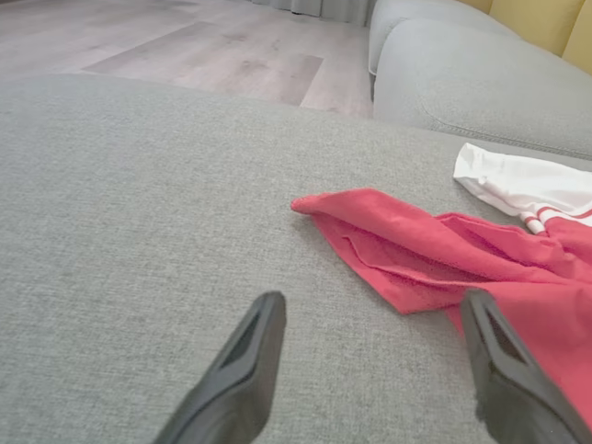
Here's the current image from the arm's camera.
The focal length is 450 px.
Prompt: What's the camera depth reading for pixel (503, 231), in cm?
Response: 23.5 cm

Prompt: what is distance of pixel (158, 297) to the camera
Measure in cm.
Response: 20.6 cm

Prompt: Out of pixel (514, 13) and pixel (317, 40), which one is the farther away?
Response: pixel (317, 40)

